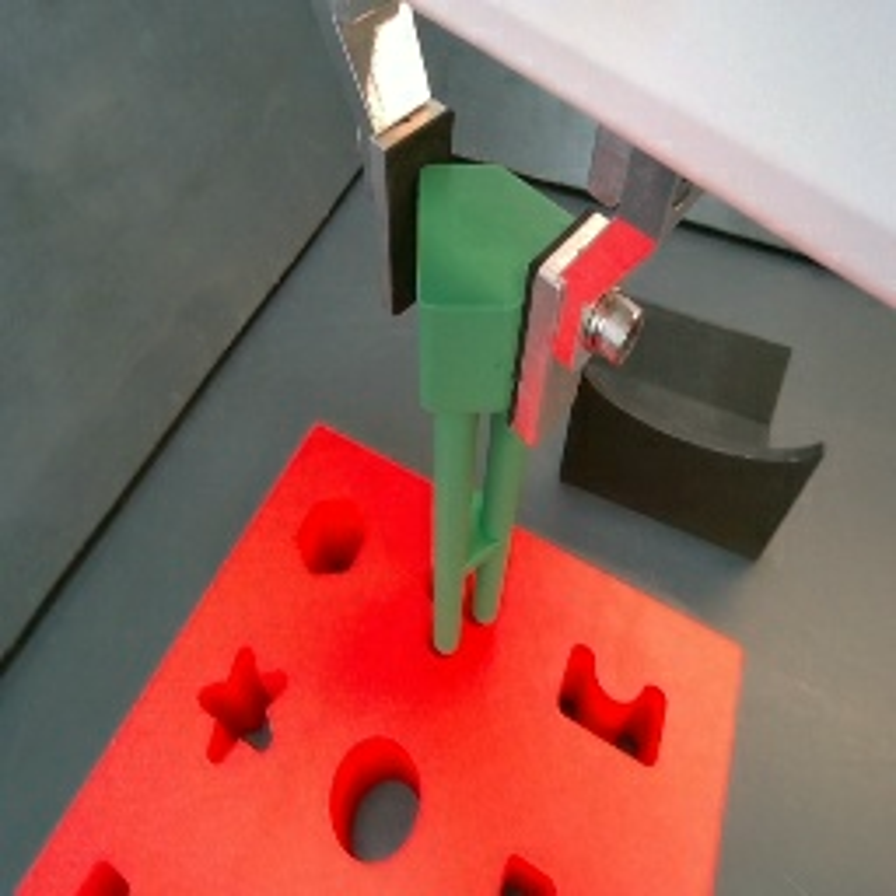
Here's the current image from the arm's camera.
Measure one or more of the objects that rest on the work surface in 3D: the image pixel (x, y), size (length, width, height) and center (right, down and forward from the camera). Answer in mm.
1. black curved plastic block: [677, 435], [117, 105, 64], [141, -23, 331] mm

